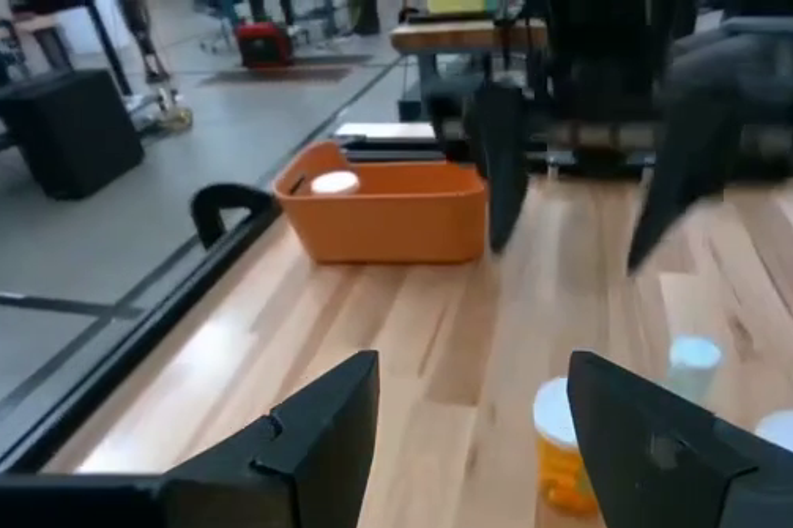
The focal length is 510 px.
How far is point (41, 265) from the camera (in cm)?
227.4
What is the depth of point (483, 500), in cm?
28.7
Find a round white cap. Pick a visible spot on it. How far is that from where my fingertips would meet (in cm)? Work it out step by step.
Where the fingertips would meet: pixel (484, 377), depth ≈ 11.0 cm
Round white cap: pixel (336, 182), depth ≈ 49.2 cm
Ahead = object depth - fingertip depth = 49.2 - 11.0 = 38.2 cm
Right of the fingertips ≈ -10.7 cm
Down from the fingertips ≈ -12.1 cm
Straight-line distance = √(ahead² + right² + down²) = √(38.2² + (-10.7)² + (-12.1)²) = 41.5 cm
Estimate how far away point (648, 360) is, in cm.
36.2
